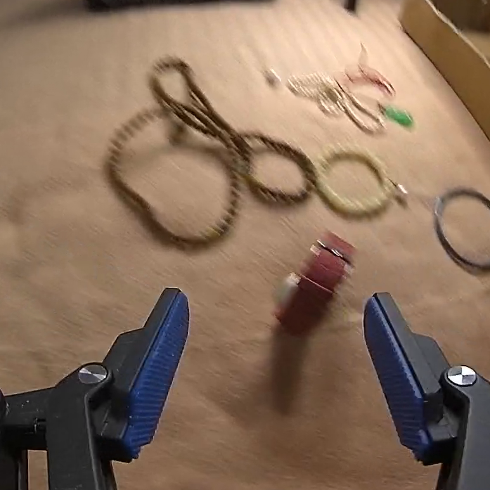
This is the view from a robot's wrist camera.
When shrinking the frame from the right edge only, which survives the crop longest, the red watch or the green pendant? The red watch
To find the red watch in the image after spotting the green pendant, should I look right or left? Left
